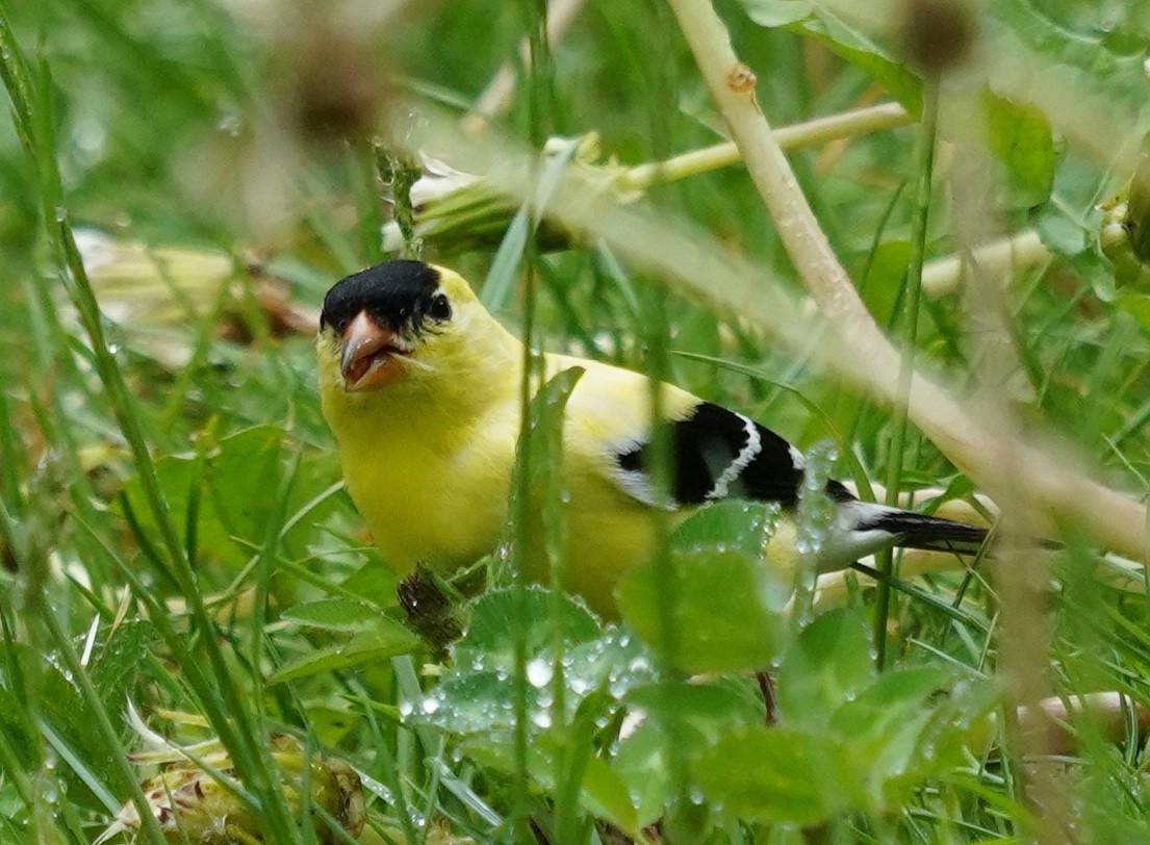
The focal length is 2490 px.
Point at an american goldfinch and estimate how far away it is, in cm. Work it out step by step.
Position in the image: (468, 435)
Endpoints: (321, 375), (974, 549)
Span in the image = √((974 - 321)² + (549 - 375)²) = 676 px
True span ≈ 10.8 cm
Distance from the camera = focal length × true span / span in the image = 2490 × 10.8 / 676 = 39.8 cm
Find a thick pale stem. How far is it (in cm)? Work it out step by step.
Position in the image: (784, 137)
Endpoints: (622, 181), (905, 109)
Span in the image = √((905 - 622)² + (181 - 109)²) = 292 px
True span ≈ 4.8 cm
Distance from the camera = focal length × true span / span in the image = 2490 × 4.8 / 292 = 40.9 cm
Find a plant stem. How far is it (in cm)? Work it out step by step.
Position in the image: (906, 355)
Endpoints: (878, 668), (929, 84)
Span in the image = √((929 - 878)² + (668 - 84)²) = 586 px
True span ≈ 8.2 cm
Distance from the camera = focal length × true span / span in the image = 2490 × 8.2 / 586 = 34.8 cm
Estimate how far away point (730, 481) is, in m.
0.413
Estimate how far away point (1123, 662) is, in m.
0.349
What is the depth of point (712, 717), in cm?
28.2
